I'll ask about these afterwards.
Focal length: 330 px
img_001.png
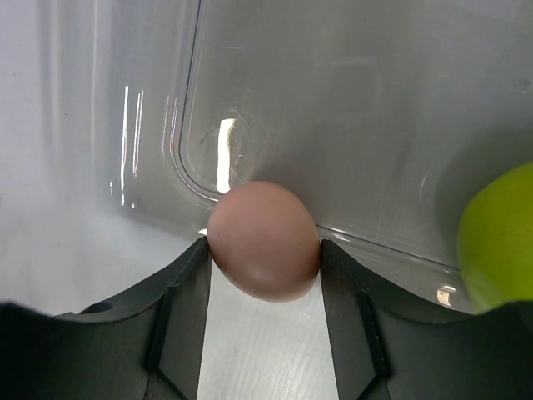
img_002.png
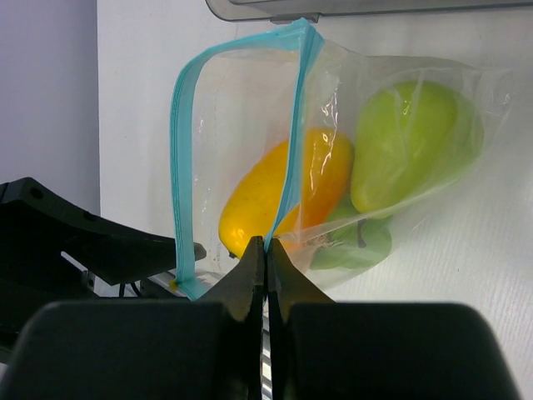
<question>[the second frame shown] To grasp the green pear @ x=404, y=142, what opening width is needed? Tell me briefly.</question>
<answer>The span of the green pear @ x=404, y=142 from edge to edge is 9.4 cm.</answer>
